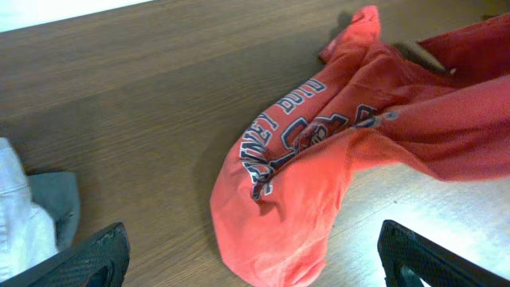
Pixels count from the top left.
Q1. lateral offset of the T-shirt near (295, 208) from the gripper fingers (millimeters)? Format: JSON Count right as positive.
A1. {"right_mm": 46}

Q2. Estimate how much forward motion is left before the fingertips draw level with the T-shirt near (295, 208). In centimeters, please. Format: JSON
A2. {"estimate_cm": 16.7}

